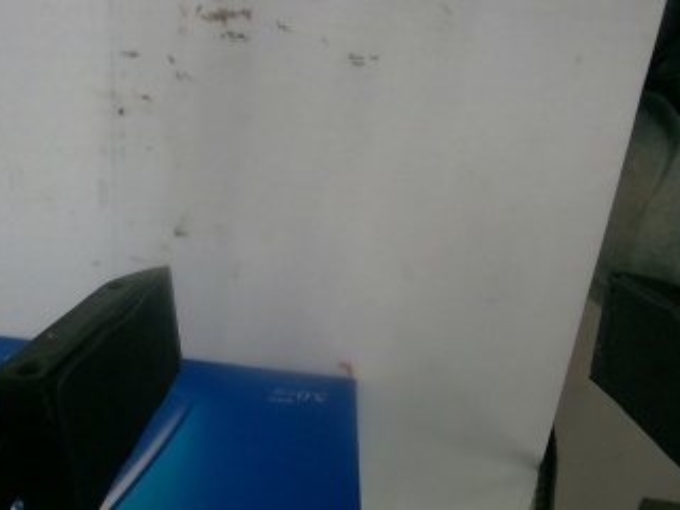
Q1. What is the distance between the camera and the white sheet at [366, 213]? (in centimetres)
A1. Somewhere near 27.7 centimetres.

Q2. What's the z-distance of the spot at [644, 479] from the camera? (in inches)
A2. It's about 43.2 inches away.

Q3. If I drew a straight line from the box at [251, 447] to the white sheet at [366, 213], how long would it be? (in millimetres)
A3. Just about 144 millimetres.

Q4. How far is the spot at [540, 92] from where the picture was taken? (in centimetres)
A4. Estimated at 26.0 centimetres.

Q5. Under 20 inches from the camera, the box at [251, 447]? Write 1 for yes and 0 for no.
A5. 1

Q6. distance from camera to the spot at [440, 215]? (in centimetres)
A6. It's 27.8 centimetres away.

